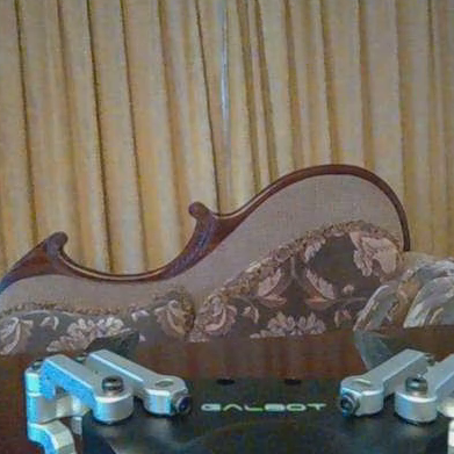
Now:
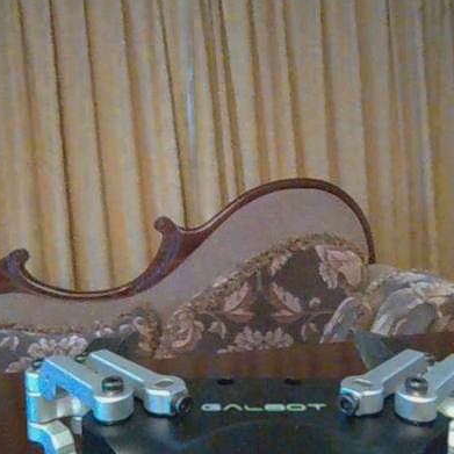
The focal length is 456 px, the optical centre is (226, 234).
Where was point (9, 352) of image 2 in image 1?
[50, 331]
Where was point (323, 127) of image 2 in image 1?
[358, 112]
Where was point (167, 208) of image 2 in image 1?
[201, 193]
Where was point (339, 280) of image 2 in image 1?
[374, 267]
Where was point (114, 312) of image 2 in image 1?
[149, 295]
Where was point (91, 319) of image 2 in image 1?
[127, 302]
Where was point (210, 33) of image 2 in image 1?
[245, 17]
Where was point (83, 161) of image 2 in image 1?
[118, 147]
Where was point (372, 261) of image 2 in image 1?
[407, 249]
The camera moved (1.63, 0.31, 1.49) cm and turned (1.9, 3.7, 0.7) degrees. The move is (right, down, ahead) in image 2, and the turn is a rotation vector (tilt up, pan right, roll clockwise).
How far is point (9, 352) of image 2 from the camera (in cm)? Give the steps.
Same point in image 1: (50, 331)
Lens distortion: small
With the camera's turn undone = (50, 331) rotated by (-1.9, -3.7, -0.7) degrees = (15, 352)
Disparity in x = 15 − 9 = 6 px, too small to triangulate
Estimated depth ≈ 144.4 cm
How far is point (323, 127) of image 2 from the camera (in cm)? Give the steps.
Same point in image 1: (358, 112)
Lens distortion: small
With the camera's turn undone = (358, 112) rotated by (-1.9, -3.7, -0.7) degrees = (324, 129)
Disparity in y = 129 − 127 = 2 px, too small to triangulate
Estimated depth ≈ 233.5 cm
